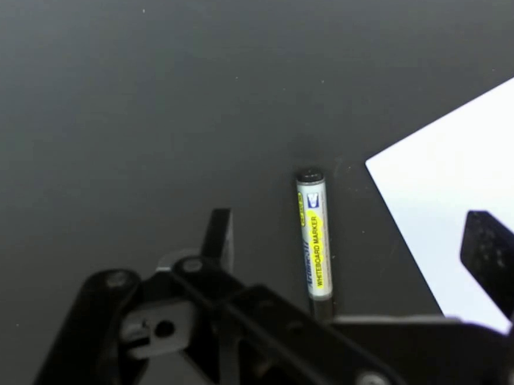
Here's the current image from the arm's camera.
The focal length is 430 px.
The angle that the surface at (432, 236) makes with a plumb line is 90 deg.
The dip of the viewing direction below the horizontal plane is 71 deg.
